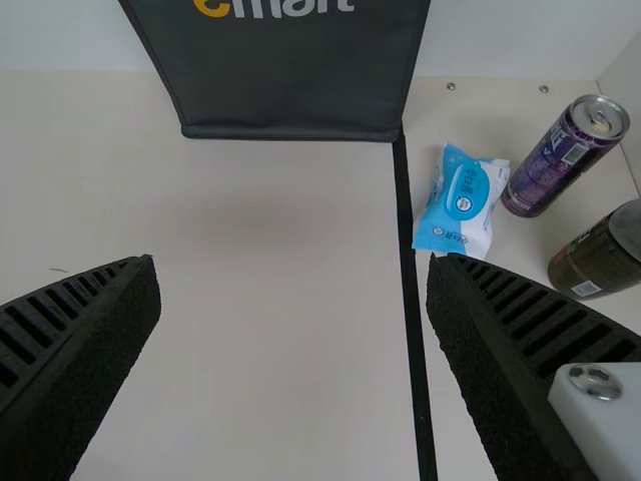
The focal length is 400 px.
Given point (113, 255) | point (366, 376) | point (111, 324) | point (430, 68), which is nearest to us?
point (111, 324)

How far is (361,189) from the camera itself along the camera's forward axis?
51.1 centimetres

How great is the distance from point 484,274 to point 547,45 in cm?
60.2

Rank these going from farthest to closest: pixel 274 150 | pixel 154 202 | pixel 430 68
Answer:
pixel 430 68 → pixel 274 150 → pixel 154 202

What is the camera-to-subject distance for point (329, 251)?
0.474m

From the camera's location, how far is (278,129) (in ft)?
1.738

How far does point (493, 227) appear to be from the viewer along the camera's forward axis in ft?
1.613

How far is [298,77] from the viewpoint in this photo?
17.80 inches

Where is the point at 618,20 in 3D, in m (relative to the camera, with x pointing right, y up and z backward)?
(0.395, 0.292, -0.519)

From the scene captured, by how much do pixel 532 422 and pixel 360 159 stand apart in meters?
0.490

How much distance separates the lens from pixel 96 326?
82 millimetres

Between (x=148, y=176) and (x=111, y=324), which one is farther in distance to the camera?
(x=148, y=176)

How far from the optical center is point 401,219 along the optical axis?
494 mm

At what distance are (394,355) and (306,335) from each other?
0.097 metres

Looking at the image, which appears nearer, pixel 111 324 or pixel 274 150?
pixel 111 324

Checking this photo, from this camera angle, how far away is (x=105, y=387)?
85 mm

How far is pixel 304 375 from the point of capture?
41.4cm

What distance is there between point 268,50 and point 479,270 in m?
0.392

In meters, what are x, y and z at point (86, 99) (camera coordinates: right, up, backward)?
(-0.343, 0.205, -0.569)

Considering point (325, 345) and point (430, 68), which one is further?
point (430, 68)

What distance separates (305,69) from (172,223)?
24.3cm

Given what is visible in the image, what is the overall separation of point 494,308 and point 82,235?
51.1 cm

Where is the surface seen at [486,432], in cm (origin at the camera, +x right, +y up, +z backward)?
(3.3, -3.8, -7.8)
